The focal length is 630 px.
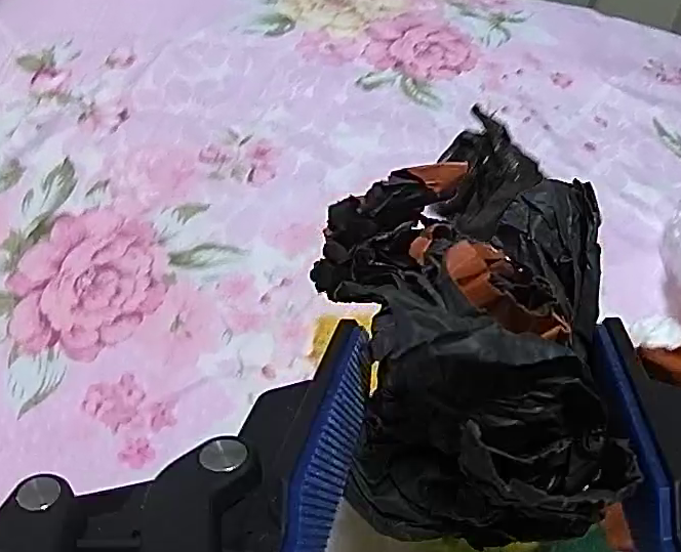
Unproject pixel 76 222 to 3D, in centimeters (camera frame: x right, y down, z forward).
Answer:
(-12.6, -2.1, 28.1)

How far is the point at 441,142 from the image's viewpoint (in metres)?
0.349

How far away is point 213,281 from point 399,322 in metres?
0.174

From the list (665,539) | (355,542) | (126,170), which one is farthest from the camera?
(126,170)

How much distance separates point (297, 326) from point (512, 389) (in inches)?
6.57

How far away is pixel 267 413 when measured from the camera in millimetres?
96

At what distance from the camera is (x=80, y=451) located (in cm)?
21.3

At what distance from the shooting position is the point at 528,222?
4.37 inches

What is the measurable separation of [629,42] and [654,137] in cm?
14.6

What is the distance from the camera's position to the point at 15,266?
0.261 metres

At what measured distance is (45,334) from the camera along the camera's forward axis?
242 mm

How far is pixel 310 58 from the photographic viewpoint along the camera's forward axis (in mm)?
388

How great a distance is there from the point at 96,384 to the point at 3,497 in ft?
0.197

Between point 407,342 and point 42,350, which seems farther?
point 42,350

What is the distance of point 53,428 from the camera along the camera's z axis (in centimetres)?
21.7

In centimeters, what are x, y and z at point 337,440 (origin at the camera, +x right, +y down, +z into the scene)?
(-0.1, 2.6, 9.8)

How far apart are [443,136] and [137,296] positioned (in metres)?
0.194

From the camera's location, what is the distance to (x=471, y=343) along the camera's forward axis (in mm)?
99

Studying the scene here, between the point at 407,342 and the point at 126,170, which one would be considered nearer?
the point at 407,342

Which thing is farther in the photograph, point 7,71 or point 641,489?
point 7,71

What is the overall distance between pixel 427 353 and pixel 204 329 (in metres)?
0.169

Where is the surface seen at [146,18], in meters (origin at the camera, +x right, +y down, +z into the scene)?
(-0.139, -0.167, 0.392)

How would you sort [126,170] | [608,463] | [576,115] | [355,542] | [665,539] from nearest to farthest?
[665,539]
[608,463]
[355,542]
[126,170]
[576,115]
